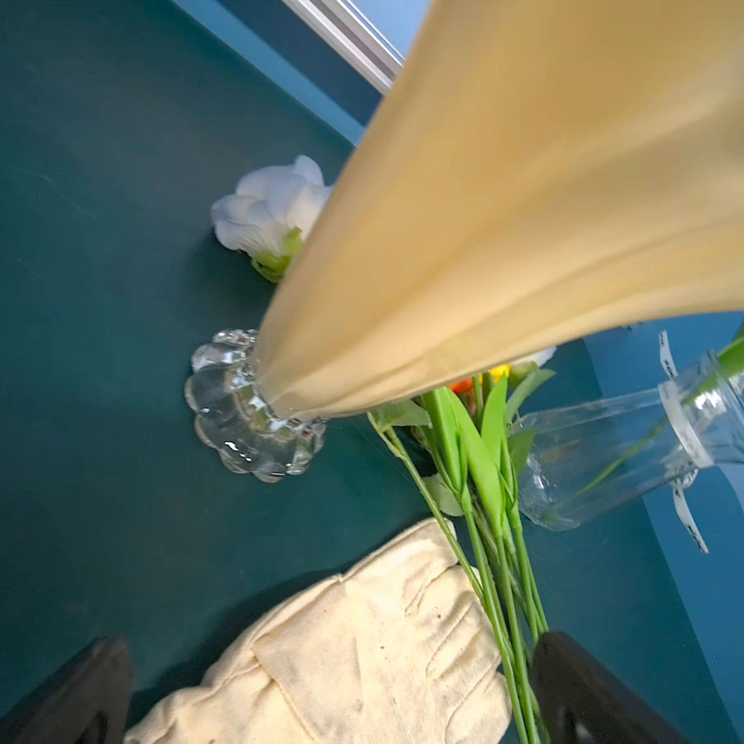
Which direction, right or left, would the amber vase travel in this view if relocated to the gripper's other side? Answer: Left.
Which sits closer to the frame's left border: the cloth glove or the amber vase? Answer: The cloth glove.
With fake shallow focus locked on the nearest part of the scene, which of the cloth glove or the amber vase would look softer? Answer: The cloth glove.
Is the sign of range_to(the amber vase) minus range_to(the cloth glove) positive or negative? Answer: Negative.
